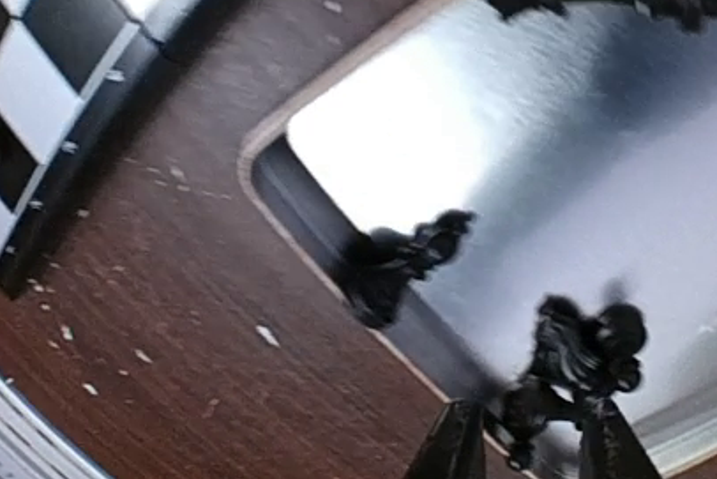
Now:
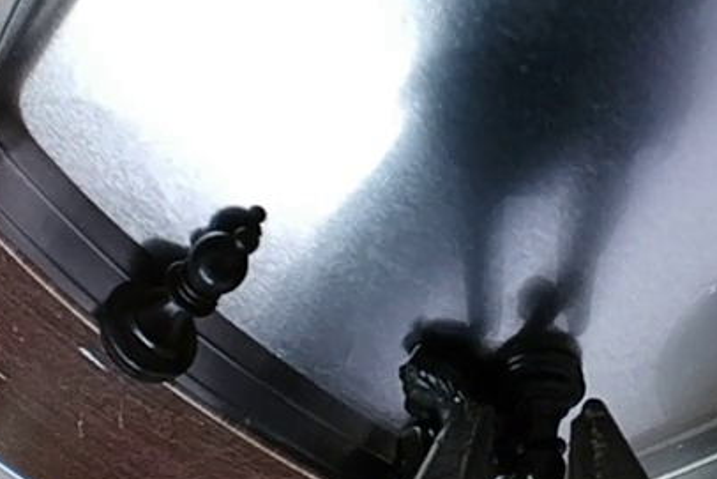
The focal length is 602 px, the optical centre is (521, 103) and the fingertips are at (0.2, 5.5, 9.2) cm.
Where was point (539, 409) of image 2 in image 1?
[620, 352]
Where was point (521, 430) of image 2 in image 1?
[612, 361]
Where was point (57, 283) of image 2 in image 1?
[315, 258]
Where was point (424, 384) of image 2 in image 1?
[553, 330]
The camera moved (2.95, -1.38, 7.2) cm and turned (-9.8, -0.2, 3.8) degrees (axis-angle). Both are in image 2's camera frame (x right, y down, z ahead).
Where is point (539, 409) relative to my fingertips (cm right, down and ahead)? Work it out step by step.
Match in image 1: (620, 352)
Lens distortion: significant, but it mostly cancels in the depth
Without the rotation = (620, 352) rotated by (9.8, 0.2, -3.8) degrees = (629, 232)
Parallax in y = 232 - 409 = -177 px
Pixels from centre = 232 - 103 = 129 px
Depth = (focal length * move down - pixels from centre * move ahead) / parallax = (602 * (-1.38) - 129 * 7.2) / (-177) = (-830.76 - 928.8) / (-177) = -1759.56 / (-177) = 9.9 cm
Right of the camera ≈ 0.3 cm
Down from the camera ≈ 5.6 cm
From the fingertips = (right, down, depth) - fingertips = (0.3, 5.6, 9.9) - (0.2, 5.5, 9.2) = (0.1, 0.1, 0.7) cm
Between the fingers? maybe
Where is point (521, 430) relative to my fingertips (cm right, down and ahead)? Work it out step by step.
Match in image 1: (612, 361)
Lens distortion: significant, but it mostly cancels in the depth
Without the rotation = (612, 361) rotated by (9.8, 0.2, -3.8) degrees = (622, 240)
Parallax in y = 240 - 430 = -190 px
Pixels from centre = 240 - 103 = 137 px
Depth = (focal length * move down - pixels from centre * move ahead) / parallax = (602 * (-1.38) - 137 * 7.2) / (-190) = (-830.76 - 986.4) / (-190) = -1817.16 / (-190) = 9.6 cm
Right of the camera ≈ 0.0 cm
Down from the camera ≈ 5.8 cm
From the fingertips = (right, down, depth) - fingertips = (0.0, 5.8, 9.6) - (0.2, 5.5, 9.2) = (-0.2, 0.3, 0.4) cm
Between the fingers? yes
